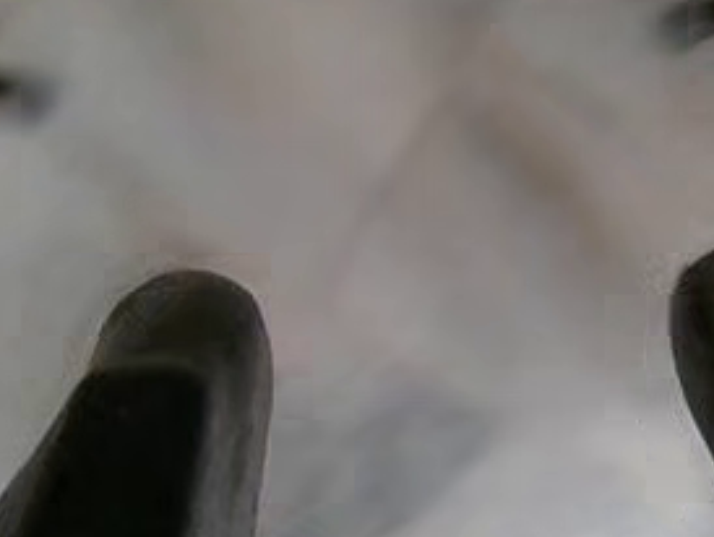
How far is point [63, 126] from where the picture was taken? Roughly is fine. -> 73 centimeters.
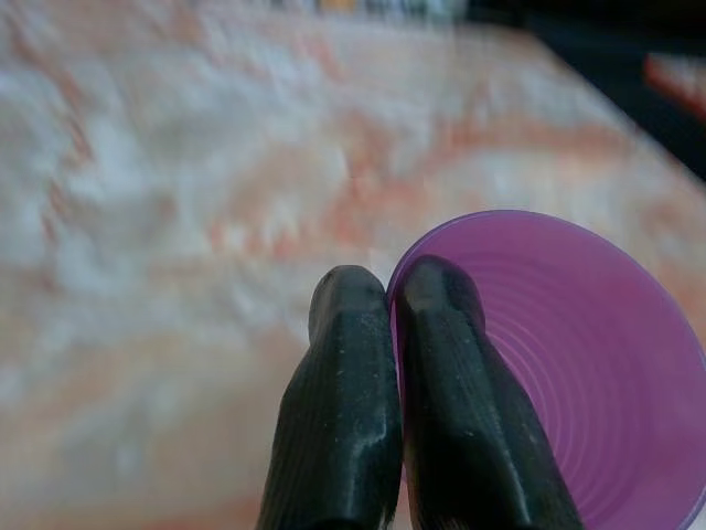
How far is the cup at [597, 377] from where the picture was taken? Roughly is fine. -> 12 centimeters.
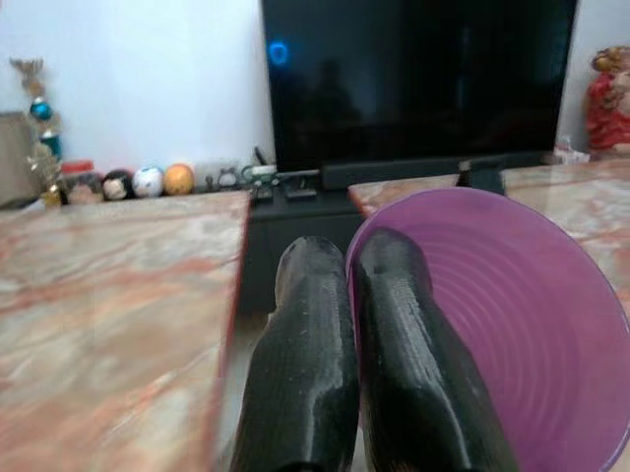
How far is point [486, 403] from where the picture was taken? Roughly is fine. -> 6 centimeters.
